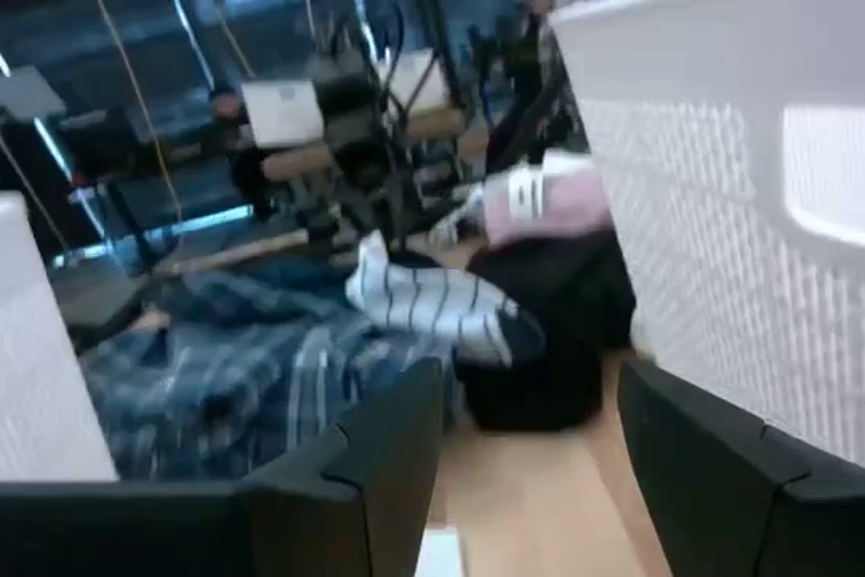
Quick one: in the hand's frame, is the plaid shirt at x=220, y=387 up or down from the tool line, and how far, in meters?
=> Down: 0.083 m.
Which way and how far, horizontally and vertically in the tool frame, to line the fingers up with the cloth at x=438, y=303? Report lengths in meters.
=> Left: 0.045 m and down: 0.075 m.
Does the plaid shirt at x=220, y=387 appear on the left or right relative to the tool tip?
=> Left.
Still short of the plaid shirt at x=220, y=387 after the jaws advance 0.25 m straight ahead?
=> Nope.
